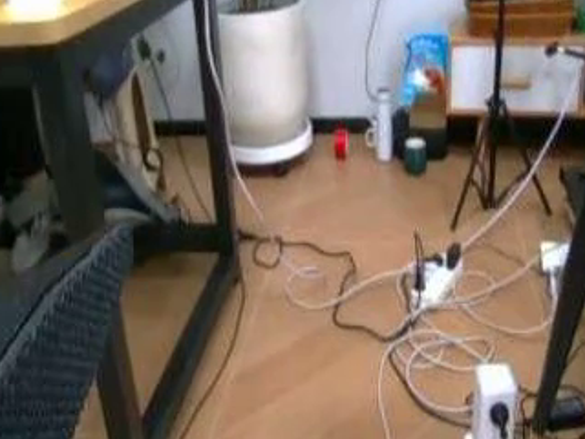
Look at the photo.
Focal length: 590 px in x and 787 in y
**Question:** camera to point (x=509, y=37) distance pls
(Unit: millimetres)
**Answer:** 2126 millimetres

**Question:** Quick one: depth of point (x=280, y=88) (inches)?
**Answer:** 89.4 inches

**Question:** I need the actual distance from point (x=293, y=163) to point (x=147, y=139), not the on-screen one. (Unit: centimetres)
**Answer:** 59.2 centimetres

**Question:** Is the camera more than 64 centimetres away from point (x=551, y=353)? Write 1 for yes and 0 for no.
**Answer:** 1

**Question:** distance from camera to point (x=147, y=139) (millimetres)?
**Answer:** 2222 millimetres

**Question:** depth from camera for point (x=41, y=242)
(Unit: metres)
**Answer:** 1.778 metres

